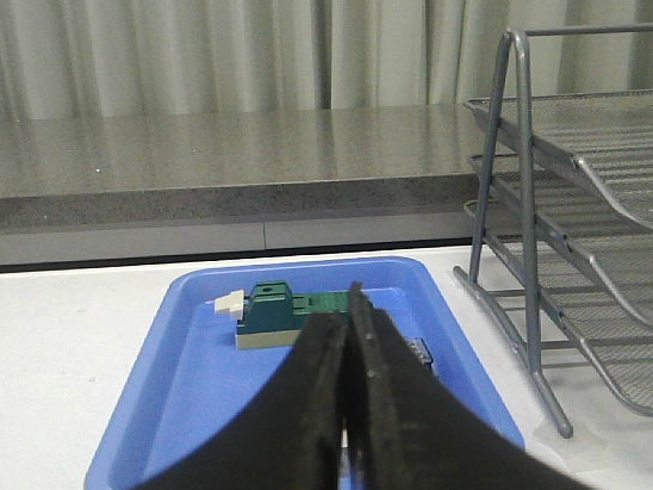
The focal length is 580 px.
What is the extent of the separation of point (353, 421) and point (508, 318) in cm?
44.3

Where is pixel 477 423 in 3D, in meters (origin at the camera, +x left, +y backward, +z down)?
(-0.020, -0.077, 0.023)

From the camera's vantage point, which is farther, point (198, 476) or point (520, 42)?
point (520, 42)

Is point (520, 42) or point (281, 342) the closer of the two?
point (520, 42)

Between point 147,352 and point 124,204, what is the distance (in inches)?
10.72

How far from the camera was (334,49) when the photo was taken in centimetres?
115.9

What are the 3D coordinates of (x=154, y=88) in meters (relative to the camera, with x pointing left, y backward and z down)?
(0.354, -1.206, -0.322)

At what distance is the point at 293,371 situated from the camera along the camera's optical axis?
0.317 ft

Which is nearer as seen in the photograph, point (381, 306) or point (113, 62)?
point (381, 306)

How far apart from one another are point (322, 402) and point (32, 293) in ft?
2.184

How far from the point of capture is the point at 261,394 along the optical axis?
0.089 metres

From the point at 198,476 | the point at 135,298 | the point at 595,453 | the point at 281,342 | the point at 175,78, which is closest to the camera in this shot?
the point at 198,476

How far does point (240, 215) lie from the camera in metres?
0.719

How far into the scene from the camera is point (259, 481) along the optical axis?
0.218ft

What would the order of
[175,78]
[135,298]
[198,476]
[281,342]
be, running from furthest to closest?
[175,78]
[135,298]
[281,342]
[198,476]

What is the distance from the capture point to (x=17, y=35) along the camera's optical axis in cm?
113.4

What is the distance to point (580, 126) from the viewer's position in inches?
24.41

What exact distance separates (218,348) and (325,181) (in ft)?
0.858

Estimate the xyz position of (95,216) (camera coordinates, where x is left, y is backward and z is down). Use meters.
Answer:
(0.274, -0.708, -0.035)

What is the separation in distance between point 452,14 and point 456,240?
1.937ft

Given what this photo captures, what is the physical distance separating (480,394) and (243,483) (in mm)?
370

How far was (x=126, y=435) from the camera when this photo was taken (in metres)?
0.396

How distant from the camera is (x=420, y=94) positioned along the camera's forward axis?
1.187 metres
